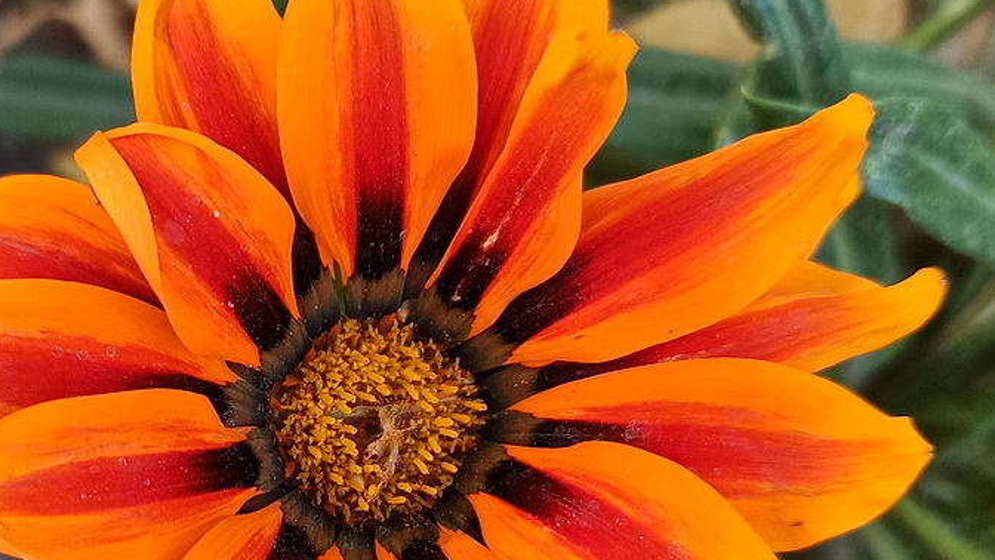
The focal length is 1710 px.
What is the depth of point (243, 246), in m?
0.117
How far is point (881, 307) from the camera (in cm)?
11.7
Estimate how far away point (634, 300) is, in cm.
11.8
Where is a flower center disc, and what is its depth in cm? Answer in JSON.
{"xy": [376, 421], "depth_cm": 13.1}
